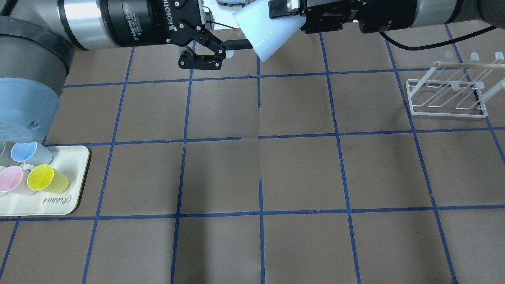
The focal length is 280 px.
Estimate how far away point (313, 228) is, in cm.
76.3
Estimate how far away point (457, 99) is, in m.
0.891
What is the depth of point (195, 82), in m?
0.988
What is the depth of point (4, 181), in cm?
80.8
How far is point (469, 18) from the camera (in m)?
0.344
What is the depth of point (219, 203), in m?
0.802
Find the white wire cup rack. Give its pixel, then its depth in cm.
(462, 93), 89.0 cm
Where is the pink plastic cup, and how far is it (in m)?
(11, 177), 0.821 m
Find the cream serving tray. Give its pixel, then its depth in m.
(72, 161), 0.879 m
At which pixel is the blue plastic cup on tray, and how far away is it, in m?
(32, 152), 0.827 m
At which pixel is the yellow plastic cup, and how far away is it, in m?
(45, 178), 0.827 m
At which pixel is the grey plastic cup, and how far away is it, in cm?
(6, 160), 83.8 cm
